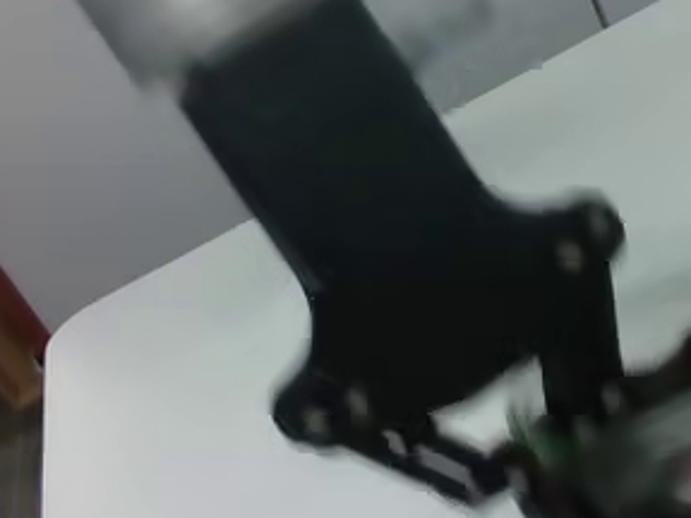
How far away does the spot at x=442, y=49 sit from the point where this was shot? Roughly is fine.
0.83 m.
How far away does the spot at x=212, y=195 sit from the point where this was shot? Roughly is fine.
0.86 m.
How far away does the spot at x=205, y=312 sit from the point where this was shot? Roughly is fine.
0.72 m.
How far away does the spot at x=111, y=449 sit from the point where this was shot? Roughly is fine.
0.65 m.
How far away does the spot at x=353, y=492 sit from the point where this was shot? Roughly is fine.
0.53 m.
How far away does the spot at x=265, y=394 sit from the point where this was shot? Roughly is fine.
0.62 m.
